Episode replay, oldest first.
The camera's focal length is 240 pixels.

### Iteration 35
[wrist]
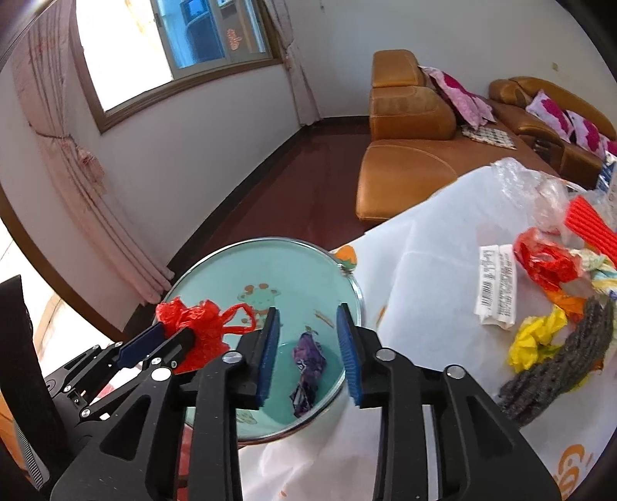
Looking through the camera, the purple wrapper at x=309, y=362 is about 342 mm away.
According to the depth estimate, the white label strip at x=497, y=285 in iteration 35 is 138 mm from the camera.

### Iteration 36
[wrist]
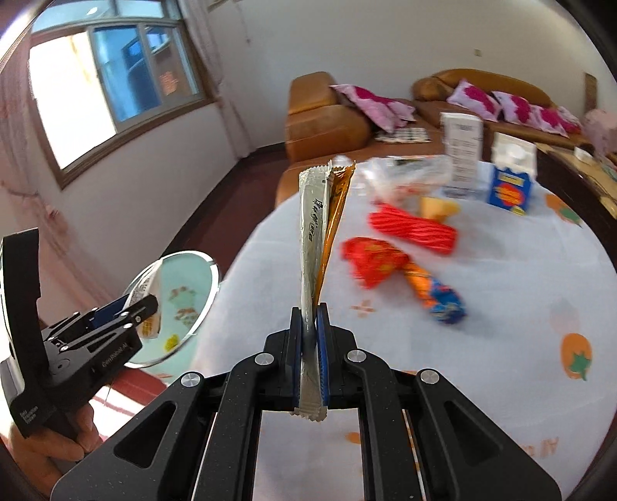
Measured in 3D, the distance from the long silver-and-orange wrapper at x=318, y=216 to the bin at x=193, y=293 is 414 mm.

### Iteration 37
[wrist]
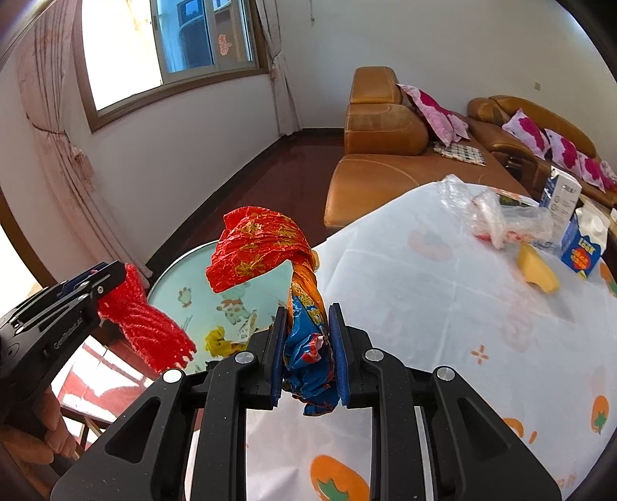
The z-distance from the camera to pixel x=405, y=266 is 252 mm.
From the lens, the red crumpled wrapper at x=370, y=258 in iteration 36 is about 229 mm away.
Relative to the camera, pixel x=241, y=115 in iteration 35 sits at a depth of 1461 mm.

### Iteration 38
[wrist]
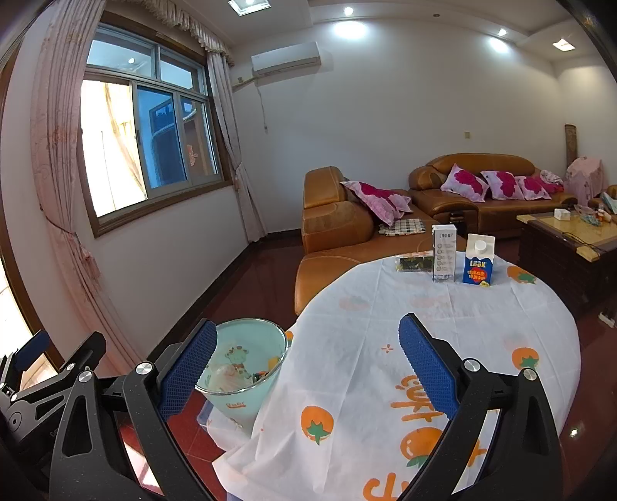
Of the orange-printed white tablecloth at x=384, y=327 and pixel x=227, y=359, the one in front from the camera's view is the orange-printed white tablecloth at x=384, y=327.
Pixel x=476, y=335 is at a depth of 318 mm.
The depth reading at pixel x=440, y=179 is 2215 mm.
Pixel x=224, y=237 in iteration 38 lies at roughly 2291 mm from the camera.
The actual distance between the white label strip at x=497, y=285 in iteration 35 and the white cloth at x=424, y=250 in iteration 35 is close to 79 mm.
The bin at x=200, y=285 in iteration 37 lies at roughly 356 mm from the camera.
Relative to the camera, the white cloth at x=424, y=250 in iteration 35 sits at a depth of 201 mm.
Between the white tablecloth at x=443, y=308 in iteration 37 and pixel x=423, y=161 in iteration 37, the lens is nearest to the white tablecloth at x=443, y=308 in iteration 37.
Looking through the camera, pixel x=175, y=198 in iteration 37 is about 1245 mm away.
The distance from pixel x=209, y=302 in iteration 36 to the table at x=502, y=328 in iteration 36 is 326 mm.
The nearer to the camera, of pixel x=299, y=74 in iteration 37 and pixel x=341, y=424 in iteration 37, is pixel x=341, y=424 in iteration 37.
